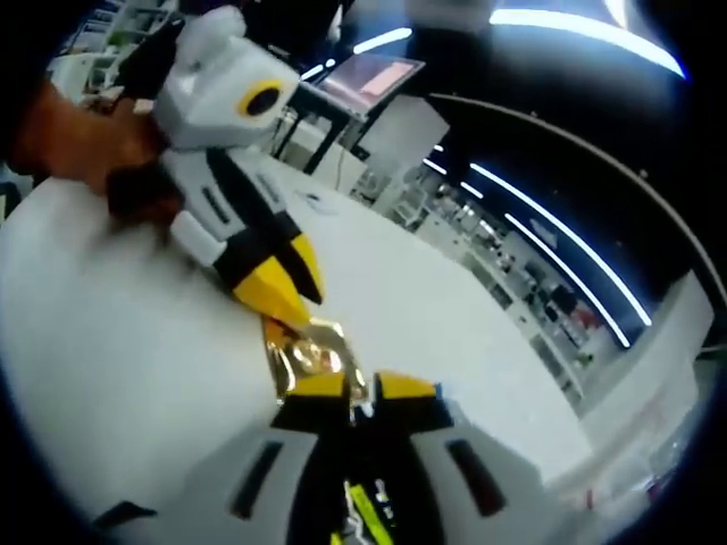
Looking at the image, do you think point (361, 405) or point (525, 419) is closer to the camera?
point (361, 405)

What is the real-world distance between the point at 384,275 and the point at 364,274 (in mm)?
46

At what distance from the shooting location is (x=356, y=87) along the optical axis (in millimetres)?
546

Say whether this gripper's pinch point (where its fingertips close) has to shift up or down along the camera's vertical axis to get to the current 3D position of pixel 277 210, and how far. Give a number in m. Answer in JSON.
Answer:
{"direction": "up", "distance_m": 0.095}

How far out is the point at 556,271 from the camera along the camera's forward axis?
13.483ft

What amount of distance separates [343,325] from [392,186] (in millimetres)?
3785

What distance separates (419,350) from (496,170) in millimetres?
5593

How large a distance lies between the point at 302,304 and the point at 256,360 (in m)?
0.04

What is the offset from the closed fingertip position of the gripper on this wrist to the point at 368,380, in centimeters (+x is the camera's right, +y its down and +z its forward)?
(-0.7, 2.2, 2.3)

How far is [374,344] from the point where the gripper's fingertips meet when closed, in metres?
0.06

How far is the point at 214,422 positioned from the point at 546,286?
5.76m

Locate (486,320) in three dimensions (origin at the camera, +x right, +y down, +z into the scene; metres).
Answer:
(0.297, 0.125, 0.506)

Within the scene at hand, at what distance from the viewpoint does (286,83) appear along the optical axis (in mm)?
100

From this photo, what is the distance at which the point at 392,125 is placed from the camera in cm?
413.5

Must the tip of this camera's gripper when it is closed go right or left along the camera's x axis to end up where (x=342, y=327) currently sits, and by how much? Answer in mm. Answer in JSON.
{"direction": "left", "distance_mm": 27}

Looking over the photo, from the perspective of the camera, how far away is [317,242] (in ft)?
0.89

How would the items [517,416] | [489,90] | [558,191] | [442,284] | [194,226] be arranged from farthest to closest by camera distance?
[558,191] > [489,90] > [442,284] > [517,416] > [194,226]

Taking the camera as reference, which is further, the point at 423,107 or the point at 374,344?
the point at 423,107

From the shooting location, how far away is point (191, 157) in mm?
97

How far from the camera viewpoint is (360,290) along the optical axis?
24.8 centimetres

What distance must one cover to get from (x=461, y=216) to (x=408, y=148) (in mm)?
1967

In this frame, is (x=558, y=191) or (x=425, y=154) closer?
(x=558, y=191)

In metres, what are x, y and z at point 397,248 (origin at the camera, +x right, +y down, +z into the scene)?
(0.069, -0.042, 0.473)

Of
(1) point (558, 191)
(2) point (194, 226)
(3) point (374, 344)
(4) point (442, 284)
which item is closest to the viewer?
(2) point (194, 226)

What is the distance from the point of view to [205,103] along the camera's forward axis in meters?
0.07

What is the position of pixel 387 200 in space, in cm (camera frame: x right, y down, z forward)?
(40.8, -109.8, 370.4)

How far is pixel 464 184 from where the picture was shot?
505.2cm
